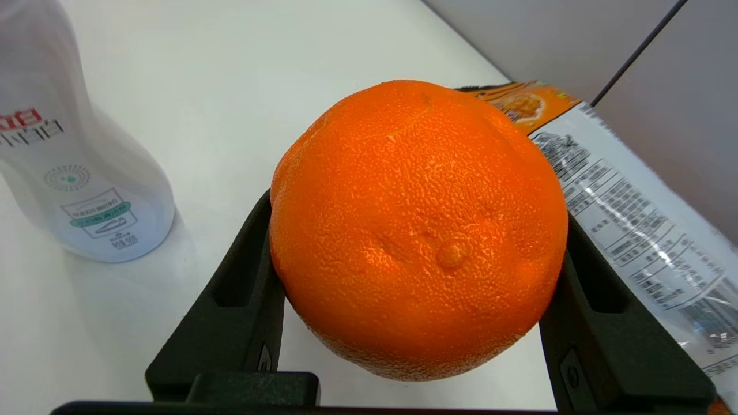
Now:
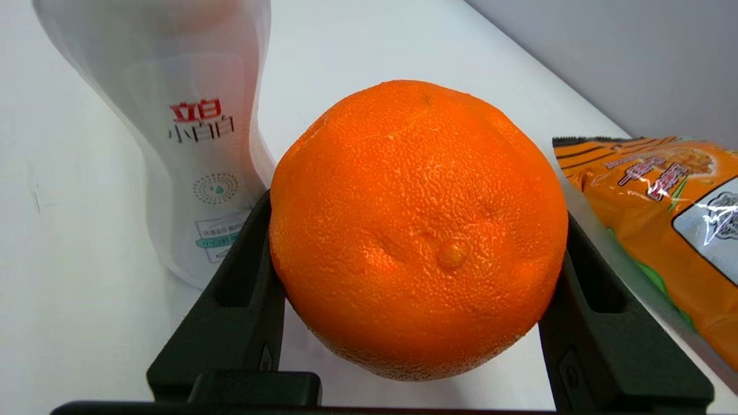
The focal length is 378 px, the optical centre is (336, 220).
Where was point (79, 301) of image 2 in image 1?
out of view
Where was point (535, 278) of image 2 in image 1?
on the gripper
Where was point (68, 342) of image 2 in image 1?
out of view
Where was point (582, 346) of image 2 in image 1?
on the gripper
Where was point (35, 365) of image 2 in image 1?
out of view
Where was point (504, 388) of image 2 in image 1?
hidden
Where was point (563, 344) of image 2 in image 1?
on the gripper
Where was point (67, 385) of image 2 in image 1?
out of view
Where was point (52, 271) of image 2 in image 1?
out of view
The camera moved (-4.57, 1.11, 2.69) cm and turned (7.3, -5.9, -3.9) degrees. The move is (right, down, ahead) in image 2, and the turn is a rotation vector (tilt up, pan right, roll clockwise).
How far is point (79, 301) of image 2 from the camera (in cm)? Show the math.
Match in image 1: out of view, so can't triangulate
Depth ≈ 15.5 cm
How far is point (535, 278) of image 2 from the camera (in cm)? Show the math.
Match in image 1: it moves with the camera, so can't triangulate
Depth ≈ 7.7 cm
